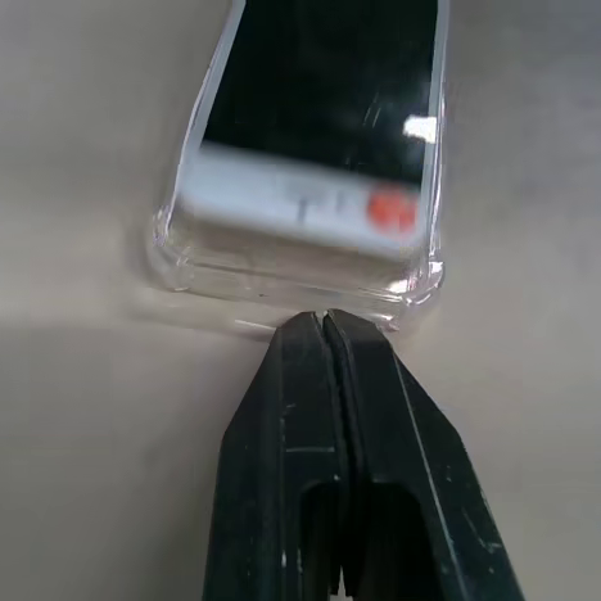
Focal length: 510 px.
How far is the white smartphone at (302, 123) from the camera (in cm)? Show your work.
Physical span ≈ 5.5 cm
Edge pixels: (192, 118), (441, 130)
Span in pixels = √((441 − 192)² + (130 − 118)²) = 249 px
Distance from the camera = focal length × physical span ÷ span in pixels = 510 × 5.5 ÷ 249 = 11.3 cm
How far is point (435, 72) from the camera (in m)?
0.12
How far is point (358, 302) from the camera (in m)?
0.11
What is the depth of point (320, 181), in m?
0.10
